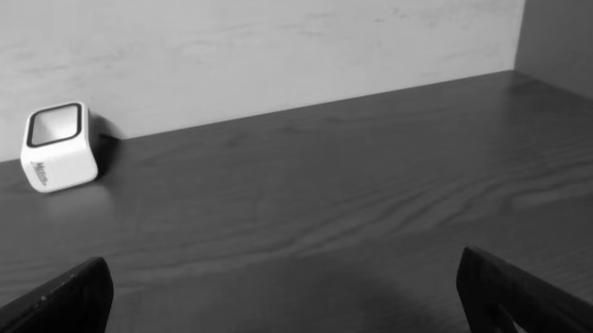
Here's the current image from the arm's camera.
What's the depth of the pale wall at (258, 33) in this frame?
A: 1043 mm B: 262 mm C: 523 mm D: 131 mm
C
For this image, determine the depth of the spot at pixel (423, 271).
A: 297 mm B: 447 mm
A
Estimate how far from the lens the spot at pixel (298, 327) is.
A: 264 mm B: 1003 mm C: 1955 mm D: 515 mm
A
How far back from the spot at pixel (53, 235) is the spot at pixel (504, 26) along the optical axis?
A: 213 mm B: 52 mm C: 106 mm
A
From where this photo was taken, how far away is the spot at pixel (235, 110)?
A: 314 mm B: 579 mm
B
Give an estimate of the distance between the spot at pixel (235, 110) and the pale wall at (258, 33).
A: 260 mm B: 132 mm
B
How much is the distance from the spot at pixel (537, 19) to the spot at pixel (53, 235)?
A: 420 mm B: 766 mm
B
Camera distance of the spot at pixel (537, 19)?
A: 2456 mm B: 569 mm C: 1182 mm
B
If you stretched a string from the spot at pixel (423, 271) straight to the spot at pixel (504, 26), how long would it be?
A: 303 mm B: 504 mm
B
